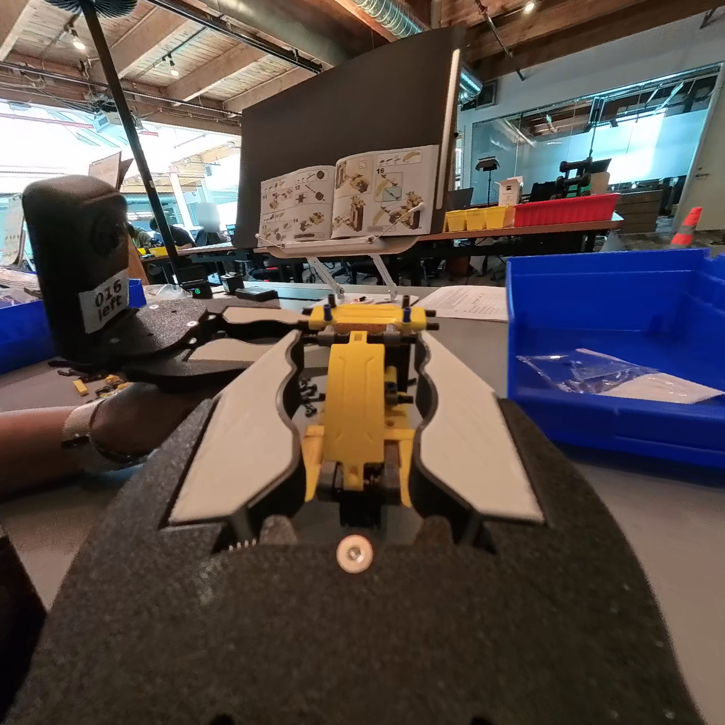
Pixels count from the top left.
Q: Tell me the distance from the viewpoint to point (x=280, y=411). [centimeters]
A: 8.7cm
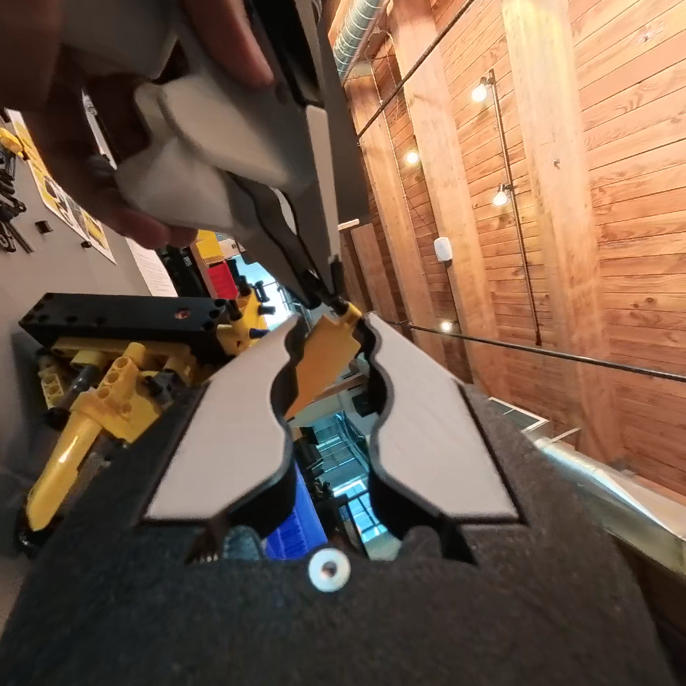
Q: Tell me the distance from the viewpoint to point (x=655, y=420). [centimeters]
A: 271.4cm
